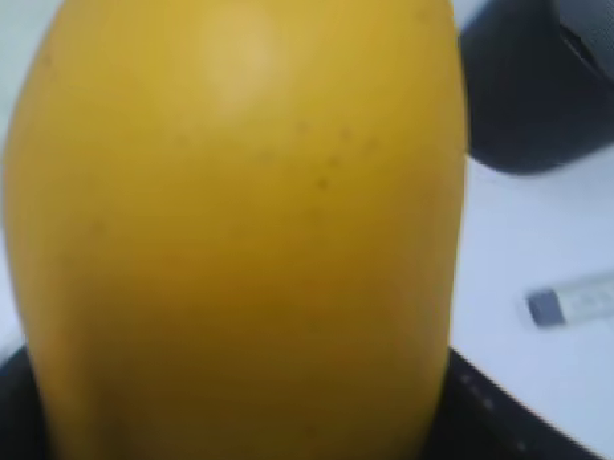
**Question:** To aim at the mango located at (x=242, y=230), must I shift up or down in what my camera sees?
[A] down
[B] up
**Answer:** B

